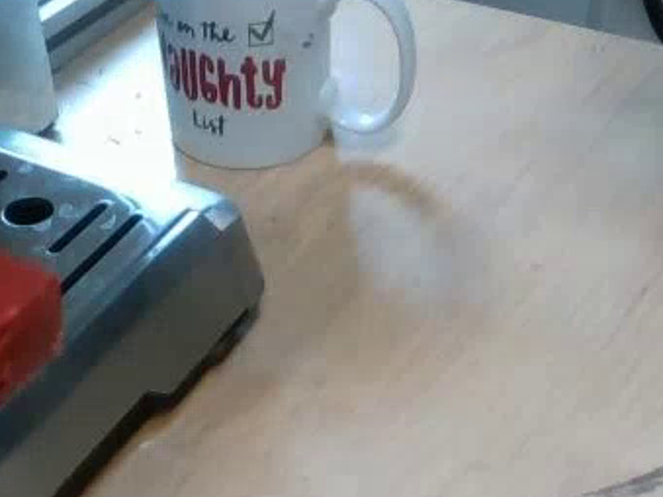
<question>Find how much deeper pixel column 390, row 212 is than pixel column 417, row 456 in this image. (Unit: mm) A rough figure will do. Spell it out.</question>
<answer>One hundred twenty-three millimetres</answer>
<question>I need to know: is pixel column 415, row 396 over 300 millimetres from the camera? True or false?</question>
<answer>True</answer>
<question>Tell me if pixel column 116, row 445 is nearer to the camera than 800 millimetres. True or false?</question>
<answer>True</answer>
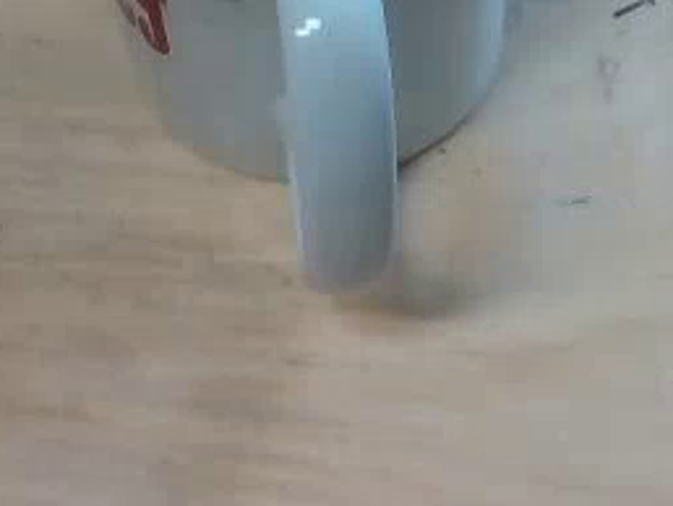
<question>I need to know: is pixel column 442, row 405 over 620 millimetres from the camera? True or false?</question>
<answer>False</answer>
<question>Tell me if pixel column 176, row 136 is nearer to the camera than 670 millimetres. True or false?</question>
<answer>True</answer>
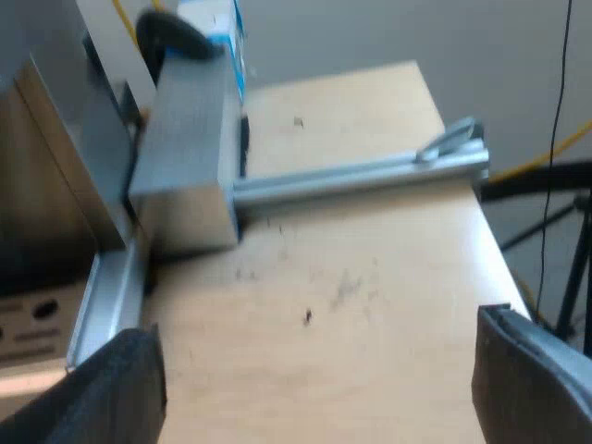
<question>I need to know: is pixel column 497, row 217 over 1000 millimetres from the camera? True or false?</question>
<answer>True</answer>
<question>Tell me if pixel column 477, row 233 is nearer to the camera than 800 millimetres. True or false?</question>
<answer>True</answer>
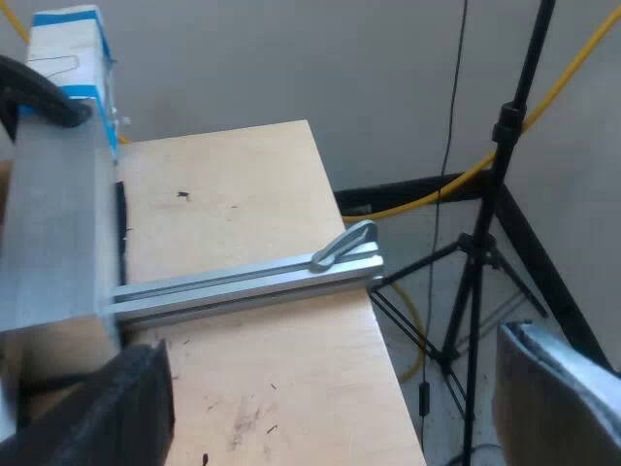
<question>I need to know: is pixel column 506, row 294 over 2100 millimetres from the camera? True or false?</question>
<answer>False</answer>
<question>Tell me if pixel column 84, row 331 is nearer to the camera than 190 millimetres. True or false?</question>
<answer>False</answer>
